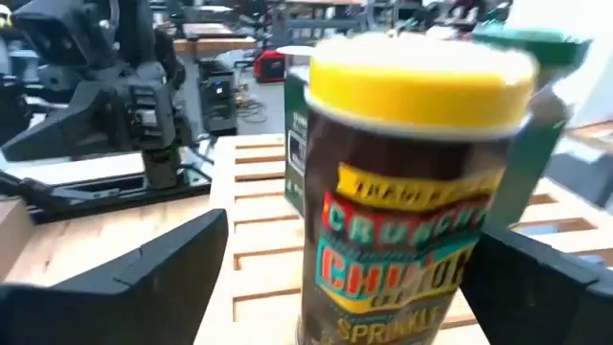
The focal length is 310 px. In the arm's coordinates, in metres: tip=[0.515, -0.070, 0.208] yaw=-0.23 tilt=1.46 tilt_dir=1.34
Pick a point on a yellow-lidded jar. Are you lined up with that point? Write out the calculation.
Yellow-lidded jar: pixel (412, 192)
Where the gripper would land, going straight down: (328, 308)
Error right in the picture ≈ 0.011 m
Error up in the picture ≈ -0.034 m (measured parallel to the ground, though from here the point appears above the landing spot)
Picture right, in the arm's axes = (cos(yaw), sin(yaw)) = (cos(-0.23), sin(-0.23)) = (0.974, -0.228)
Picture up, in the arm's axes = (-sin(yaw), cos(yaw)) = (0.228, 0.974)
Move = error right * picture right + error up * picture up = 0.011 * (0.974, -0.228) + (-0.034) * (0.228, 0.974) = (0.003, -0.036) m
Goal = tip + move = (0.515, -0.070) + (0.003, -0.036) = (0.518, -0.106) m
Length of the move = sqrt(0.003^2 + (-0.036)^2) = 0.036 m
Lined up (within 0.02 m)? 0.036 >= 0.02, so no
